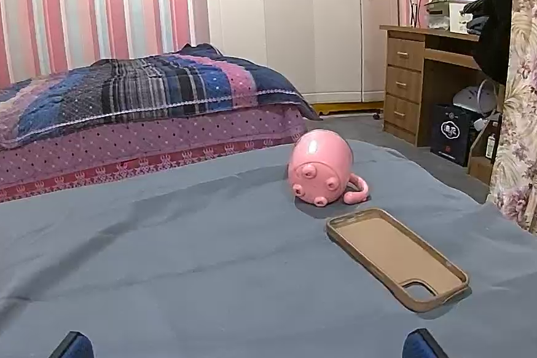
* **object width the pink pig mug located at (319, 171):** 7.6 centimeters
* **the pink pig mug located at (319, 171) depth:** 41.5 centimeters
